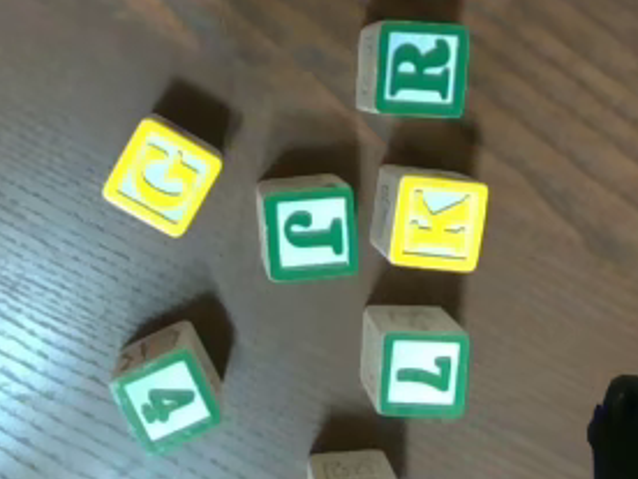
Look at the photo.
A grasp on the yellow cube located at [165, 170] requires a jaw opening of about 1.2 inches.
Looking through the camera, the yellow cube located at [165, 170] is about 9.7 inches away.
